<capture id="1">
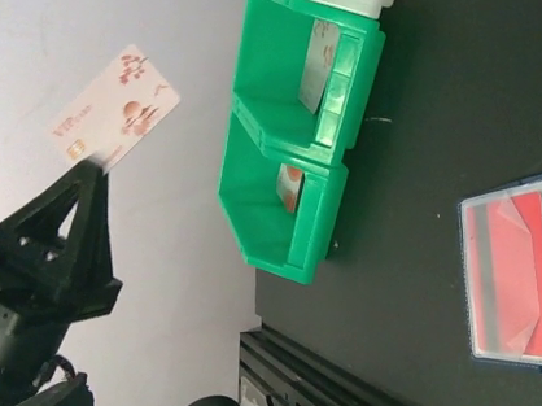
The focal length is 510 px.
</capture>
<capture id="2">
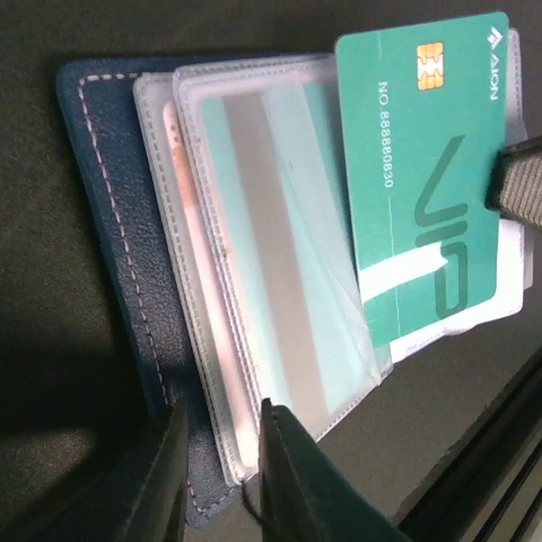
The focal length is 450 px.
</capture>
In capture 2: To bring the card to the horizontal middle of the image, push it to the left.
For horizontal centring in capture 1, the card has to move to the right.
